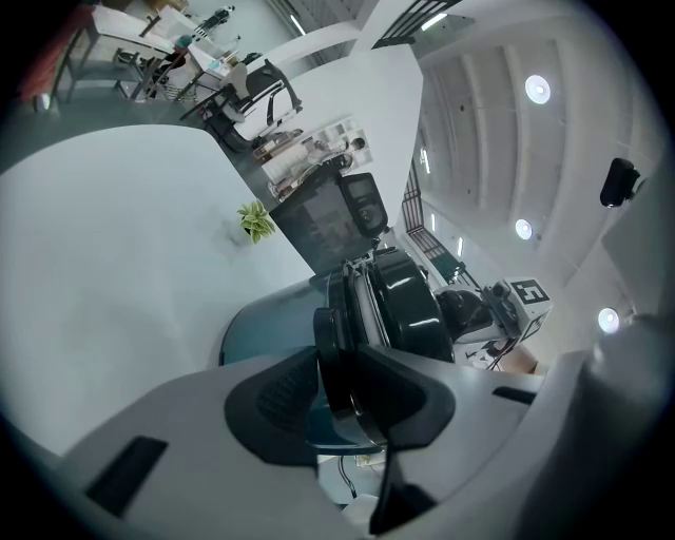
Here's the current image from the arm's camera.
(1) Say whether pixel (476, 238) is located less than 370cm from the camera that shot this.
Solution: No.
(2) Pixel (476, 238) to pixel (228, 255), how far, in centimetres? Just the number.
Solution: 735.3
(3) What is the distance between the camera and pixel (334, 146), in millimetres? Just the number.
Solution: 2627
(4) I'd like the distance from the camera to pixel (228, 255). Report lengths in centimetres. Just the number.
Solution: 26.0
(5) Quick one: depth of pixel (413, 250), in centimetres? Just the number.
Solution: 553.7
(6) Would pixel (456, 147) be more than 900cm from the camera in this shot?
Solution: No.
